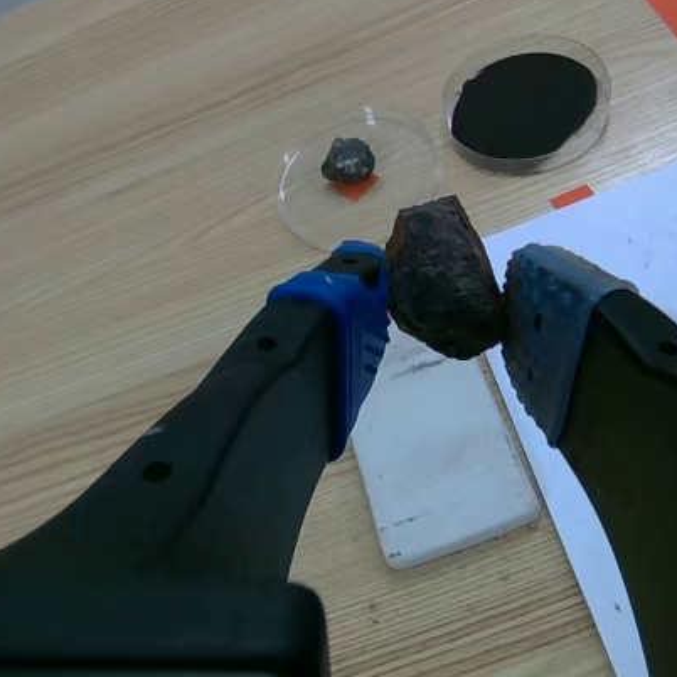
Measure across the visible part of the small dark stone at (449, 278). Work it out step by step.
Real size ≈ 2.3 cm
Edge pixels: (390, 301), (489, 263)
Apparent size = sqrt((489 - 390)^2 + (301 - 263)^2) = 106 px
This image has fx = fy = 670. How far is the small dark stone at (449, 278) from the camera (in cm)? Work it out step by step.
Depth = focal length * real size / apparent size = 670 * 2.3 / 106 = 14.5 cm
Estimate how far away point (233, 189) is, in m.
0.388
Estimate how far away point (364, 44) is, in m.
0.420
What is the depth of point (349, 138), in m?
0.356
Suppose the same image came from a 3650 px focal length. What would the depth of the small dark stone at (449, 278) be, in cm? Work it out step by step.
Depth = focal length * real size / apparent size = 3650 * 2.3 / 106 = 79.2 cm
